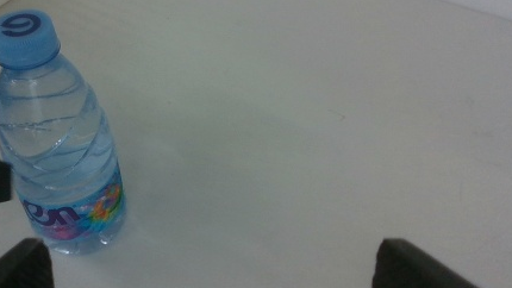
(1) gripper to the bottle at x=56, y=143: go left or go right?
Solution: left
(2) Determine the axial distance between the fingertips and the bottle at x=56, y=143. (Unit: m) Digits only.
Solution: 0.169
